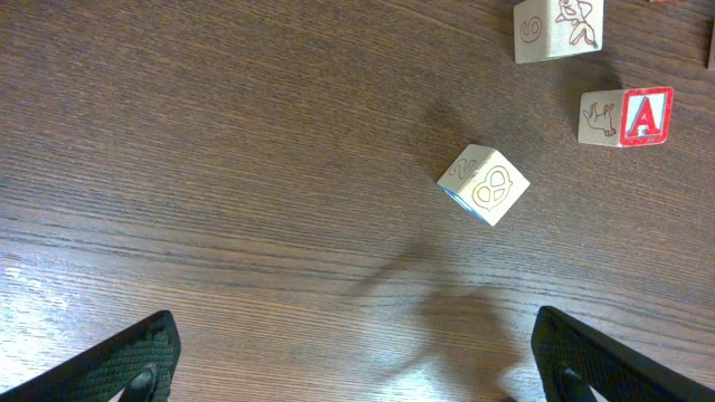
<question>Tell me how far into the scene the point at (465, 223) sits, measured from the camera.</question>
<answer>8.9 inches</answer>
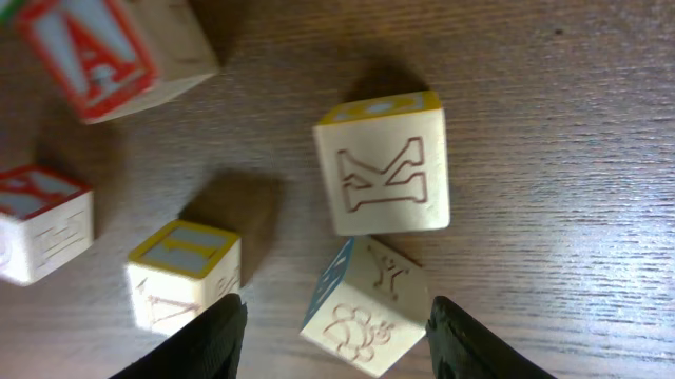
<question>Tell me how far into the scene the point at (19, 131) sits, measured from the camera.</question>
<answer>5.5 inches</answer>
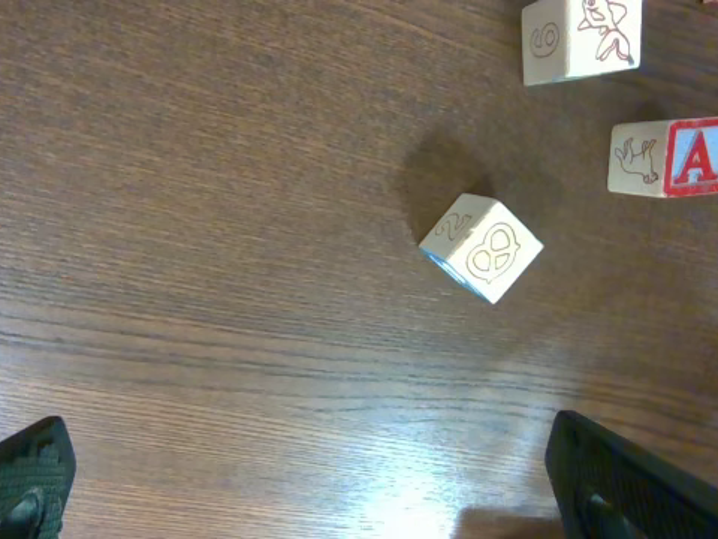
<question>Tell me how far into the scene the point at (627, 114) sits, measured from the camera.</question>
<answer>9.0 inches</answer>
